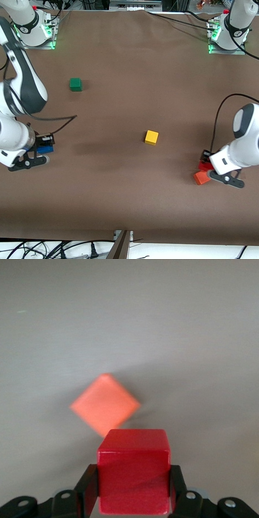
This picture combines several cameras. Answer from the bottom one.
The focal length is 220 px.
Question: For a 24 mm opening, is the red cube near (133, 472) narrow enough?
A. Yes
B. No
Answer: B

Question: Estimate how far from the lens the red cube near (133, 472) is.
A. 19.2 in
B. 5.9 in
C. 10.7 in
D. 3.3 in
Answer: B

